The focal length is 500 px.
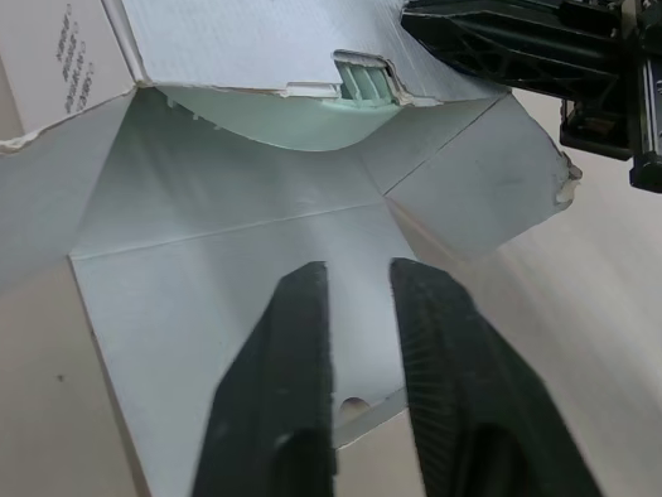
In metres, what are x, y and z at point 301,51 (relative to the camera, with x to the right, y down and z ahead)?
(-0.008, -0.053, 0.133)

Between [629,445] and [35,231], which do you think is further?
[629,445]

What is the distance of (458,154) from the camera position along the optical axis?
20.3cm

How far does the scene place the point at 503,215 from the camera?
0.22 m

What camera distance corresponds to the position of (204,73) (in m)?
0.11

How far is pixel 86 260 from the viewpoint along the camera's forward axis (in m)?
0.15

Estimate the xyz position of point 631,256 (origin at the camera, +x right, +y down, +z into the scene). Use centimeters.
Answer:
(21.3, 0.6, 34.8)

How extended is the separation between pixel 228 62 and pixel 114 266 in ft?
0.25

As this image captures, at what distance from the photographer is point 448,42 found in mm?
169

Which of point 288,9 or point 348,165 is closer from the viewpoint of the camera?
point 288,9

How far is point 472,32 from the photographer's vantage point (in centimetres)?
16.4

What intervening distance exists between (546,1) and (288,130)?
10.6 cm

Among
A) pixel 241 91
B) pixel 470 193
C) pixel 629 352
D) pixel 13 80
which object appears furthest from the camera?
pixel 629 352

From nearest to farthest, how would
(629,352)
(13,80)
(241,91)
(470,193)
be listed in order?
(241,91) → (13,80) → (470,193) → (629,352)

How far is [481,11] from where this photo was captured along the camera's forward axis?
16.2 centimetres

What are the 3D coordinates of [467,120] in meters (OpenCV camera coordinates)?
(0.053, -0.050, 0.192)

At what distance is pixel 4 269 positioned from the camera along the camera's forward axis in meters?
0.12

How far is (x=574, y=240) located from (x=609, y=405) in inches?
4.16

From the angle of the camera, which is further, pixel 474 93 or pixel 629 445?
pixel 629 445

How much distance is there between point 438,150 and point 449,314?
14.4 cm

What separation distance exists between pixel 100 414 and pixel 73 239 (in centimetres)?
5.0

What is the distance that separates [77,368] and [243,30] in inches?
3.96

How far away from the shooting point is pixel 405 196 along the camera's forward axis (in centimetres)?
22.9
